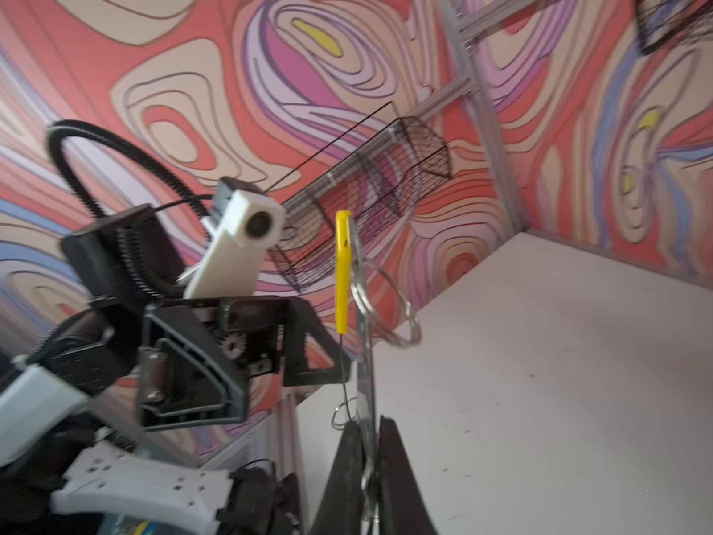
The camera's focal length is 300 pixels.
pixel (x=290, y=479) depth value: 57.3 cm
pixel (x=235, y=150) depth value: 58.7 cm
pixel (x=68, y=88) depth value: 49.7 cm
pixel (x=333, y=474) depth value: 7.1 cm
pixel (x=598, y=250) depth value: 60.8 cm
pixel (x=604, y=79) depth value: 45.7 cm
